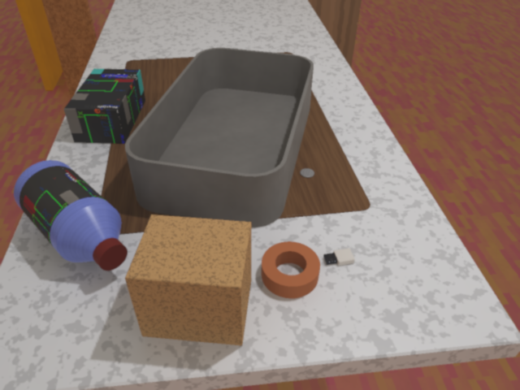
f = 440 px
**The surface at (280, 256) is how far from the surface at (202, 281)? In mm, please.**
About 133 mm

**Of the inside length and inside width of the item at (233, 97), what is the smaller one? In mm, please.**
About 179 mm

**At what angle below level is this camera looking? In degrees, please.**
About 40°

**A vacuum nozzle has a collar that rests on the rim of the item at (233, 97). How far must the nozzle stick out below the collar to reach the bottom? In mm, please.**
About 71 mm

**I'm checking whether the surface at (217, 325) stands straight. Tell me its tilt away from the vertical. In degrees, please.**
About 0°

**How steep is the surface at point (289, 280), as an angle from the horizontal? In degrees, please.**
About 0°

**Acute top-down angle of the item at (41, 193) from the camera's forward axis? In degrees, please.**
About 45°

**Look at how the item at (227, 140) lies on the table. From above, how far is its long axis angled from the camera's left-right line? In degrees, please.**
About 78°

